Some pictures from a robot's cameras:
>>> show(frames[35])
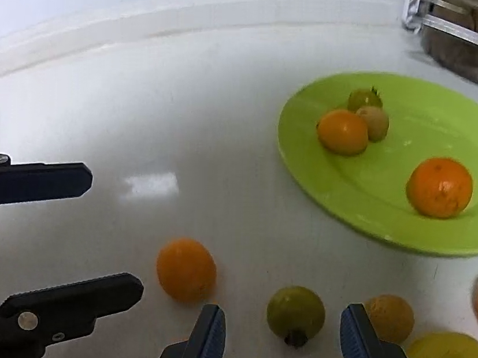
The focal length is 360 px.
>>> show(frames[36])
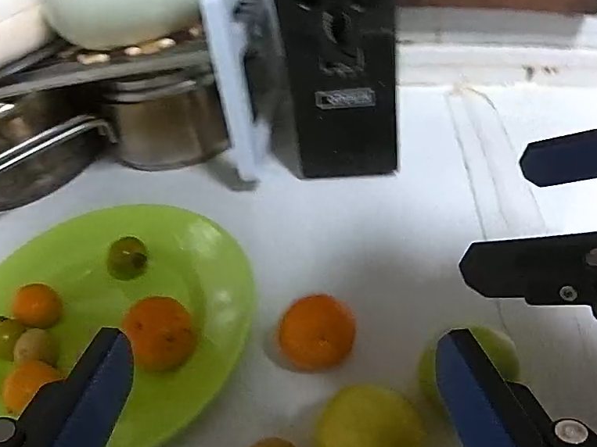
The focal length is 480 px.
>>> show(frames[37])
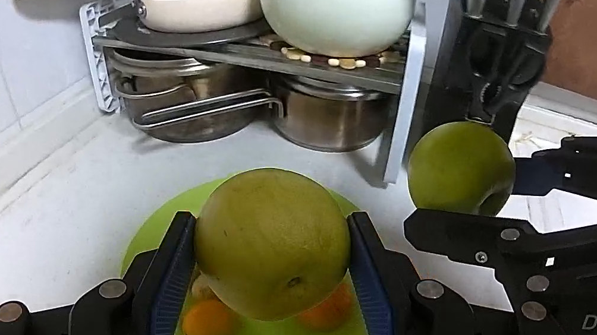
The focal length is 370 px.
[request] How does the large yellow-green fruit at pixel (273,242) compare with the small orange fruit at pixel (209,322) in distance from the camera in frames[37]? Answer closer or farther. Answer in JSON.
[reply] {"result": "closer"}
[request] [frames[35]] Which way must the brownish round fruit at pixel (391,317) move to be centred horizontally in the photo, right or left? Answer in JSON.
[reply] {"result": "left"}
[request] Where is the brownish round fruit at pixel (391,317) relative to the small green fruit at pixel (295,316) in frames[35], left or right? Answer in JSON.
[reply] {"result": "right"}
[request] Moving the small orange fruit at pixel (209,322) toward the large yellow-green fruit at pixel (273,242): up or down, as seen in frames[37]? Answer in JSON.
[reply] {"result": "up"}
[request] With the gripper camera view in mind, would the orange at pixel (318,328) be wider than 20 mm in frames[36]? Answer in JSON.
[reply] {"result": true}
